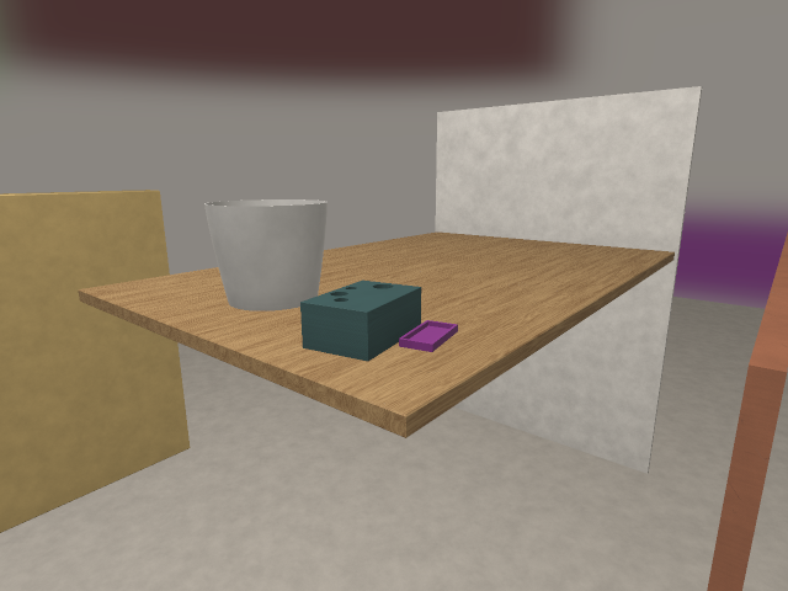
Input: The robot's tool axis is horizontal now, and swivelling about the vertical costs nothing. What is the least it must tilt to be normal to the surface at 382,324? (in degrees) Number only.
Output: 0
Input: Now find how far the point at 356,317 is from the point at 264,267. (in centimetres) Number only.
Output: 31.4
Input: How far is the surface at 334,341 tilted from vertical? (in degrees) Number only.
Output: 0
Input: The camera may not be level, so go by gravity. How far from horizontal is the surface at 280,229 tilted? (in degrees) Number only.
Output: 84
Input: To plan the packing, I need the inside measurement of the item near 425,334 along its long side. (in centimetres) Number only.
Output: 10.2
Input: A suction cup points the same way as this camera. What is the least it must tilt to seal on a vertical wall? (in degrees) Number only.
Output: 14
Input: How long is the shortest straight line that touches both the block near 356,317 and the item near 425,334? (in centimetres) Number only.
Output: 0.7
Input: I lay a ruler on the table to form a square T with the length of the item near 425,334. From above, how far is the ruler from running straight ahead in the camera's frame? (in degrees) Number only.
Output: 63
